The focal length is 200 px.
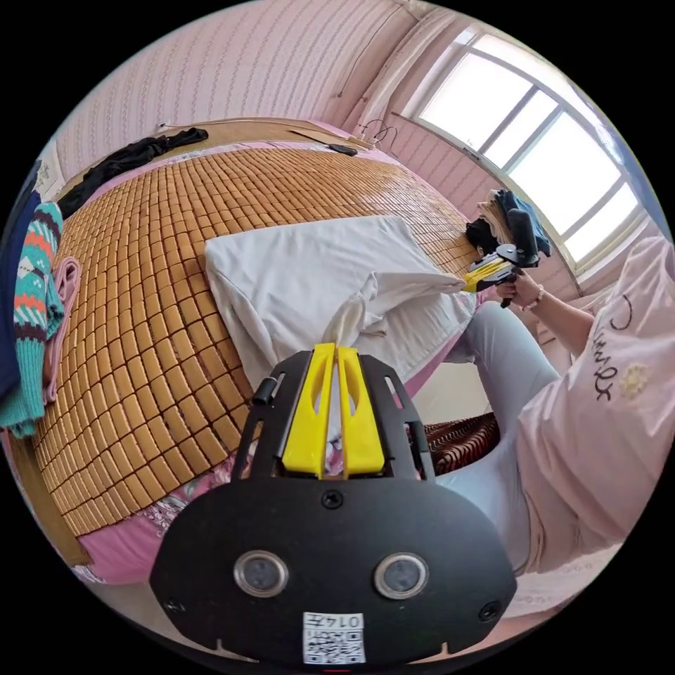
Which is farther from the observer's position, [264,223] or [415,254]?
[415,254]

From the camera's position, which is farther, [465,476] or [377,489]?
[465,476]

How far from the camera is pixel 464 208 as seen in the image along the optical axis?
1135mm

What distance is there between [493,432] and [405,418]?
1.405 ft

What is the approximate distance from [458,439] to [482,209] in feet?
2.76

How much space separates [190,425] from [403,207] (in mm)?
747

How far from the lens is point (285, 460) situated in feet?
0.20

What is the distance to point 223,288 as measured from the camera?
8.49 inches

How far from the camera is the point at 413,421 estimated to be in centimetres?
7.4

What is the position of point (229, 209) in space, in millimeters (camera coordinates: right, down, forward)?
(-212, -258, 292)

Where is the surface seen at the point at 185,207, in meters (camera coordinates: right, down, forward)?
(-0.298, -0.262, 0.256)

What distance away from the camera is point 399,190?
2.006 ft

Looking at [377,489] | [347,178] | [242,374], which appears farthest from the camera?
[347,178]

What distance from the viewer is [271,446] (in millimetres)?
63

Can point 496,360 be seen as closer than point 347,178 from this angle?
Yes

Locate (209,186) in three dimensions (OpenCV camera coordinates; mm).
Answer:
(-294, -354, 301)

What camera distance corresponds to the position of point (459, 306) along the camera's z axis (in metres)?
0.41

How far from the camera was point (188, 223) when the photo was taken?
24.6 centimetres

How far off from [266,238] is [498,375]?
0.54 metres

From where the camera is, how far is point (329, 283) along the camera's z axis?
282mm

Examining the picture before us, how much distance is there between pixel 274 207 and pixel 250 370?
34.0cm

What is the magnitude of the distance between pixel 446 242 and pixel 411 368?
1.630 ft

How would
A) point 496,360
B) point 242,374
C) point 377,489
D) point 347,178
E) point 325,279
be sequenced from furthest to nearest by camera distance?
1. point 347,178
2. point 496,360
3. point 325,279
4. point 242,374
5. point 377,489
